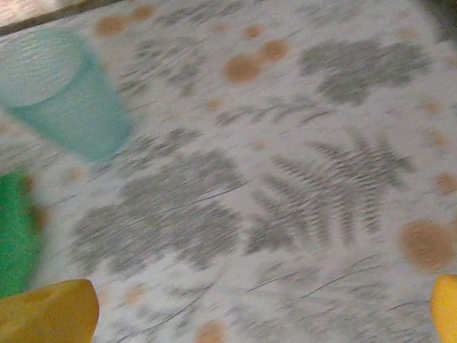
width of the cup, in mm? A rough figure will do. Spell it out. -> Seventy-five millimetres.
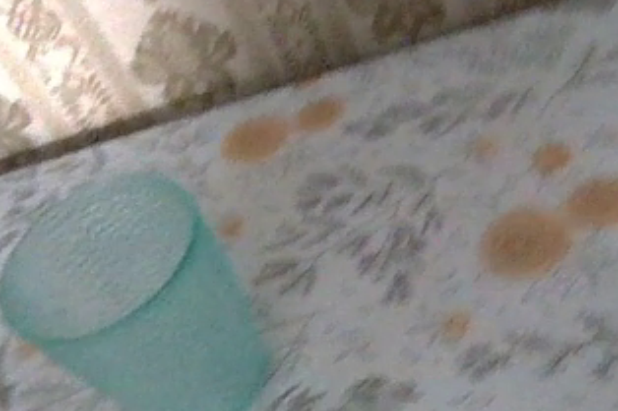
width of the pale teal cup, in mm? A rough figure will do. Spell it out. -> Seventy-two millimetres.
